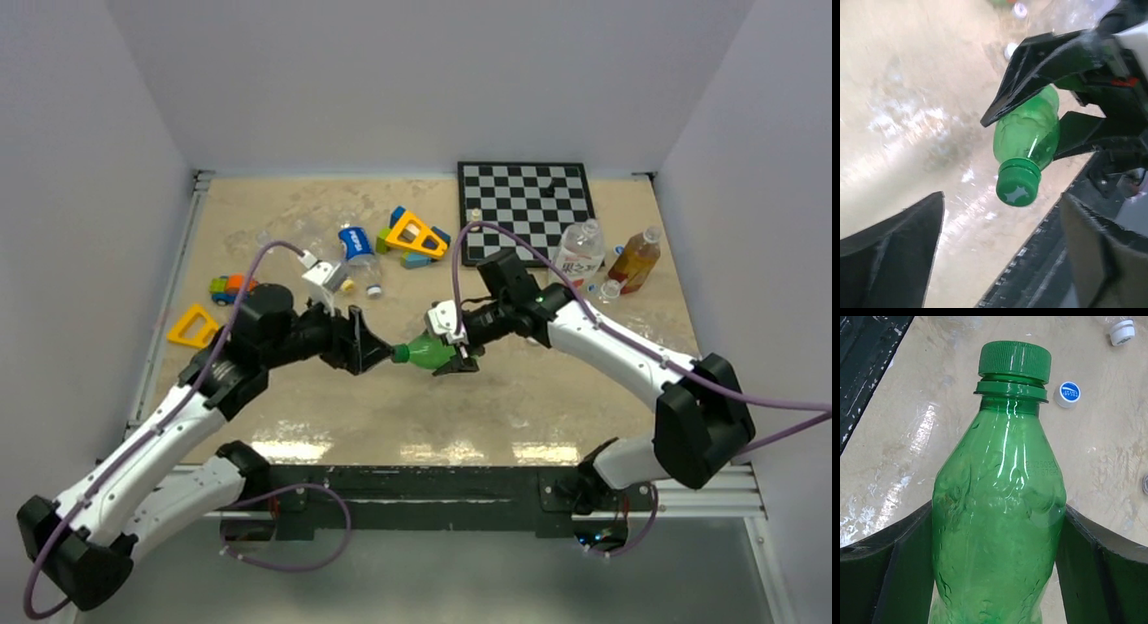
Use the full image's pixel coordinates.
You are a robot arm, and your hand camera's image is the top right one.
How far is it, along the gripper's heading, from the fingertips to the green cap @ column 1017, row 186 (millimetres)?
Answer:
16 mm.
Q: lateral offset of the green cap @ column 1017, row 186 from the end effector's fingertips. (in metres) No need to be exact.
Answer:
Right by 0.01 m.
